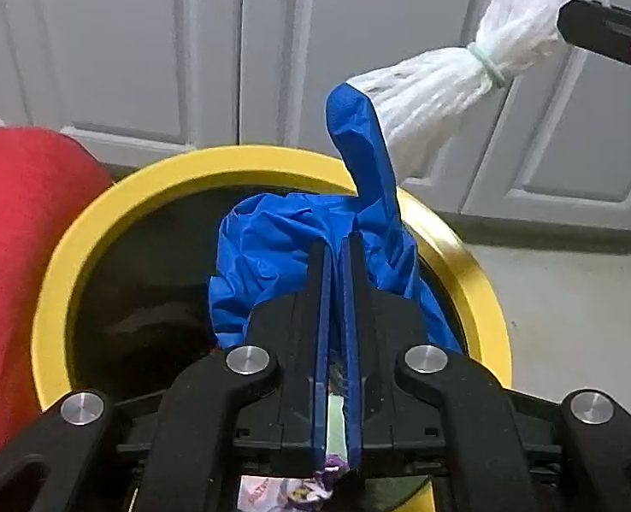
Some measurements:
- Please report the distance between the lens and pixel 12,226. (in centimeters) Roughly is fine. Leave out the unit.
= 25
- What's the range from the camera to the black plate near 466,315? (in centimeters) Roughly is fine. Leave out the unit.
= no black plate in view
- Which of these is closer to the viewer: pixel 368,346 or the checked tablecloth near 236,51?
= not visible
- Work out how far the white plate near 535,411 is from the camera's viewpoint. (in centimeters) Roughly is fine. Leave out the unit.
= not visible
